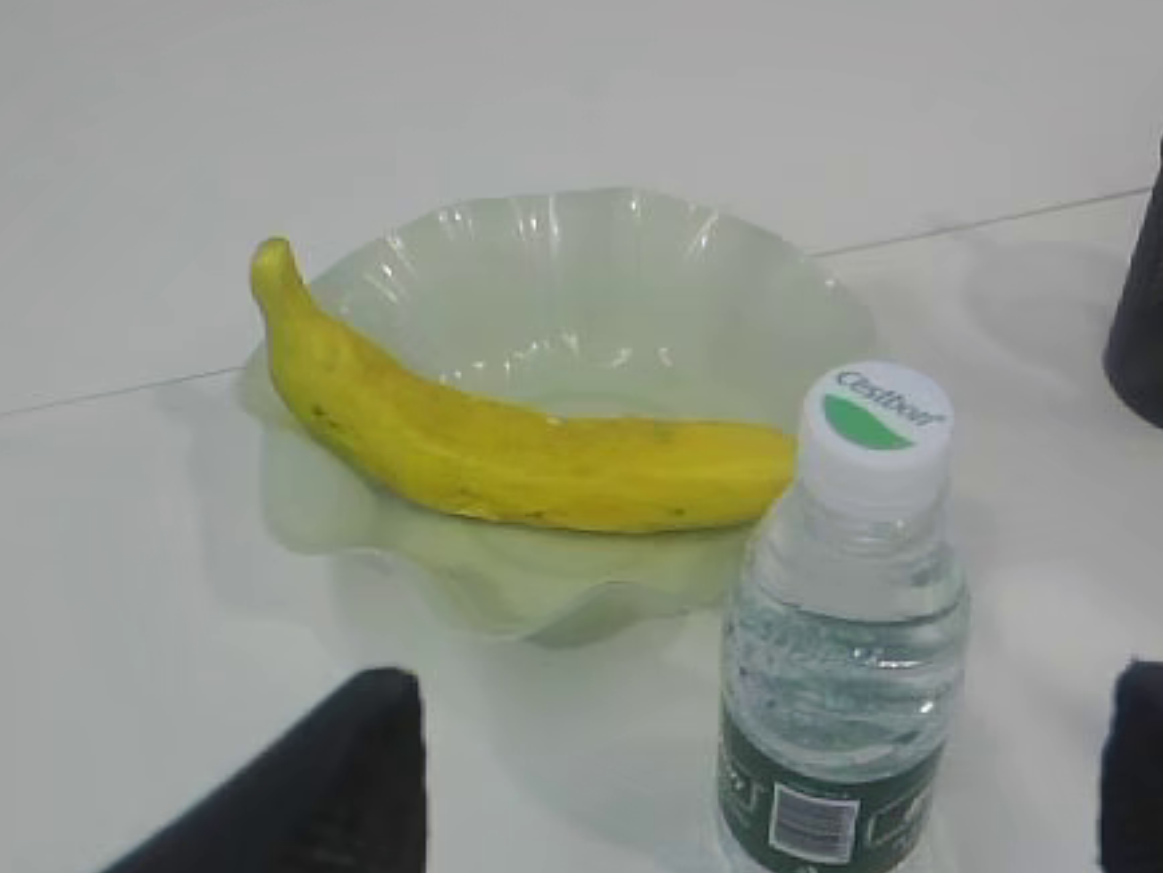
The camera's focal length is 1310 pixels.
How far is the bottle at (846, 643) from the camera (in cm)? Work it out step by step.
Physical size ~ 5.7 cm
Endpoints: (723, 632), (964, 654)
Size in the image = sqrt((964 - 723)**2 + (654 - 632)**2) = 242 px
Distance from the camera = focal length * physical size / size in the image = 1310 * 5.7 / 242 = 30.9 cm
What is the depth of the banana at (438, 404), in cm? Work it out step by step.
Physical size ~ 16.7 cm
Endpoints: (270, 339), (737, 521)
Size in the image = sqrt((737 - 270)**2 + (521 - 339)**2) = 501 px
Distance from the camera = focal length * physical size / size in the image = 1310 * 16.7 / 501 = 43.7 cm
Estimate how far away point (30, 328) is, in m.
0.546
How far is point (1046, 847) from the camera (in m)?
0.393
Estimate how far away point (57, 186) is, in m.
0.620
